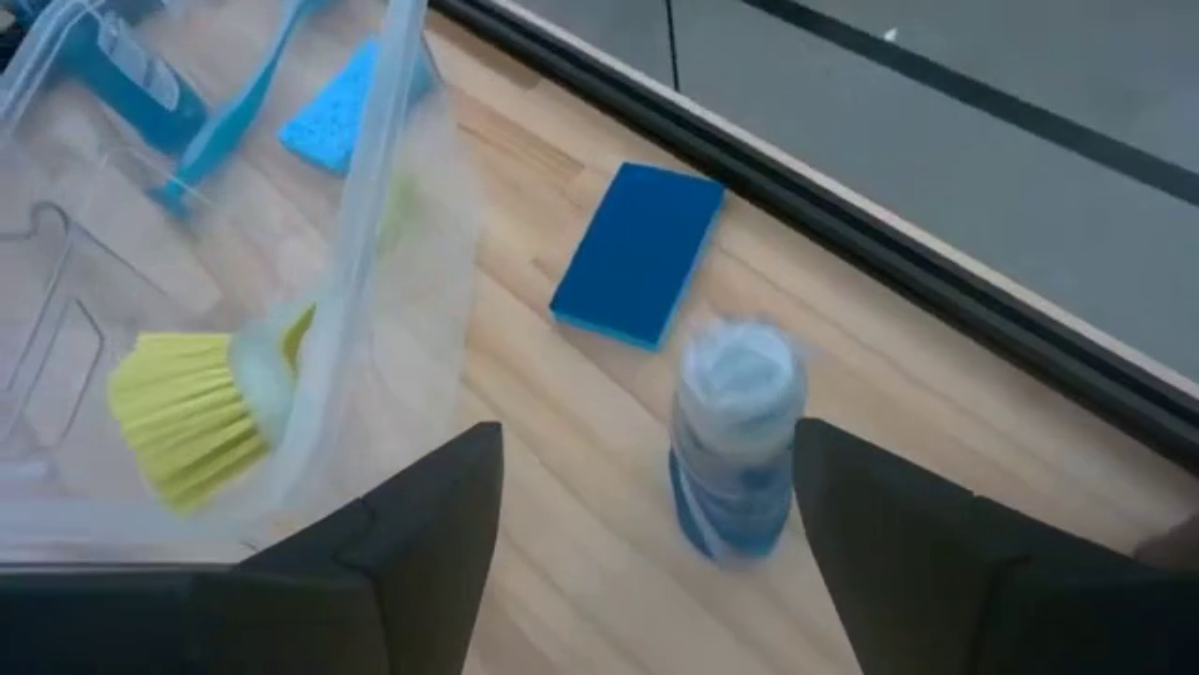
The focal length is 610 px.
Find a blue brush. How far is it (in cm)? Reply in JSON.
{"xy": [222, 132], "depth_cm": 42.7}
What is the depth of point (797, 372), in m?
0.139
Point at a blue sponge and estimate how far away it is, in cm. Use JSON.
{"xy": [619, 293], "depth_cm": 32.8}
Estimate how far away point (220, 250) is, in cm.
40.2
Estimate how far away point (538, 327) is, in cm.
33.9
